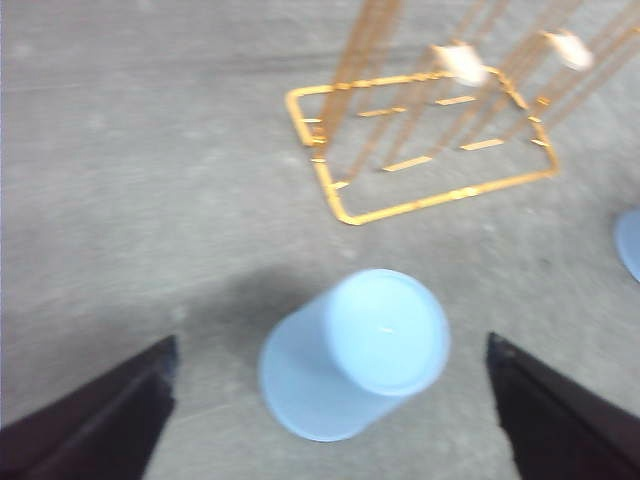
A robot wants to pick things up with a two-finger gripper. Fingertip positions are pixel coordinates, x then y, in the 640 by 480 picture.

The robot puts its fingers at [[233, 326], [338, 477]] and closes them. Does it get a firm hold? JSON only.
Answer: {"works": false, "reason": "misses"}

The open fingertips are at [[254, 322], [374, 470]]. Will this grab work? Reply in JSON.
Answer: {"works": false, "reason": "slips"}

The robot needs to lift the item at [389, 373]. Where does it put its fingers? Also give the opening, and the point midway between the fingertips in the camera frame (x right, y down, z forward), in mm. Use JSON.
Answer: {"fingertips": [[306, 284], [399, 427]], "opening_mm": 81, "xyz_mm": [9, 55, 222]}

